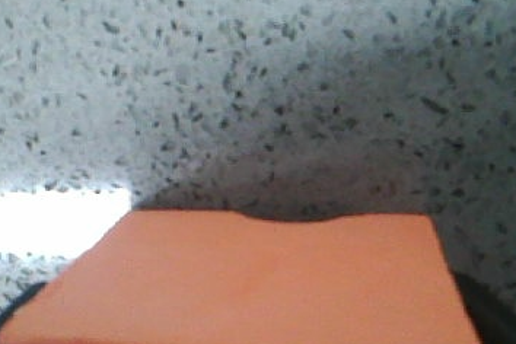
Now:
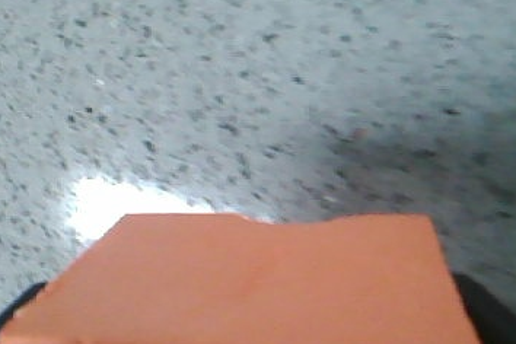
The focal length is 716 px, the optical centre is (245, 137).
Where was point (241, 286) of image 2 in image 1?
moved
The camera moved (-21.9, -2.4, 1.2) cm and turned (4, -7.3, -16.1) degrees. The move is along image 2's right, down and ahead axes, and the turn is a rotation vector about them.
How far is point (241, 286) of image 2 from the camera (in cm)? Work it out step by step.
Match in image 1: it moved, so can't triangulate
Depth by eye: about 9.5 cm
